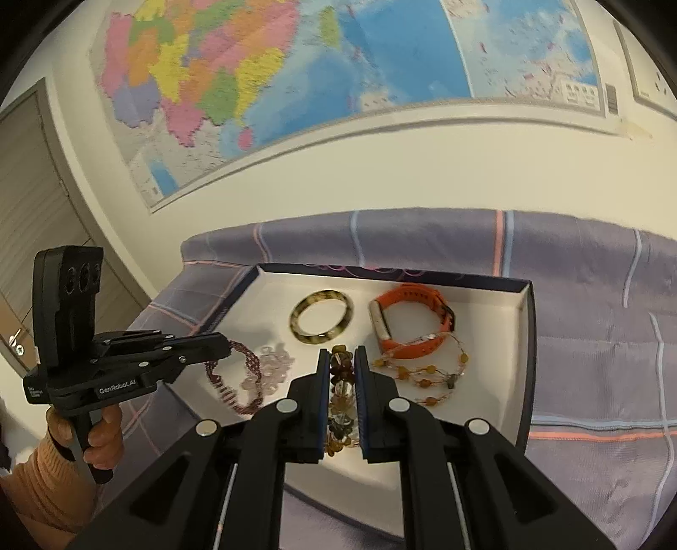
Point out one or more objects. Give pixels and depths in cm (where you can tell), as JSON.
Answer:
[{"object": "dark red beaded bracelet", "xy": [237, 383]}, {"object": "amber bead string", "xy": [427, 372]}, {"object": "pale pink bead bracelet", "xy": [275, 368]}, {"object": "orange watch", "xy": [412, 321], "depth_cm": 20.7}, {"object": "mottled bangle", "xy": [321, 316]}, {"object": "door", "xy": [33, 220]}]

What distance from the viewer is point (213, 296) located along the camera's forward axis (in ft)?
1.150

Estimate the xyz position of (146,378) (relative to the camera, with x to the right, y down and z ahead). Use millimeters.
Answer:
(-120, 53, 122)

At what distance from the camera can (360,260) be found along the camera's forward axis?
1.051 ft

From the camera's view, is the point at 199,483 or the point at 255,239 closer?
the point at 199,483

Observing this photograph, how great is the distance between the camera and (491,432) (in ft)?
0.200

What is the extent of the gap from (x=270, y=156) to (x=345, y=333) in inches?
9.69

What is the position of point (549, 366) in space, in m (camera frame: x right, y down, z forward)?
(0.149, 0.052, 0.134)

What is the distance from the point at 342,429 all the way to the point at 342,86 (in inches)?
11.10

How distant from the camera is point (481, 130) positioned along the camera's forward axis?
6.78 inches

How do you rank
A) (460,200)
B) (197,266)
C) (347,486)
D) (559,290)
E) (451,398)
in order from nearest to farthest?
(347,486) < (451,398) < (559,290) < (460,200) < (197,266)

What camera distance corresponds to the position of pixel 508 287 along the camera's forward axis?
0.170 meters

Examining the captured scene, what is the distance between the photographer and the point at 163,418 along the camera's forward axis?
8.41 inches

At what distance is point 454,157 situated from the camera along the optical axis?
0.672 feet

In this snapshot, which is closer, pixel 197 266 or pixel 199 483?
pixel 199 483

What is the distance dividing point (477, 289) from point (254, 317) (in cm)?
23.1

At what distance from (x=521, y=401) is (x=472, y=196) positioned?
19.4 centimetres

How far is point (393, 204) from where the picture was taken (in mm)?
274
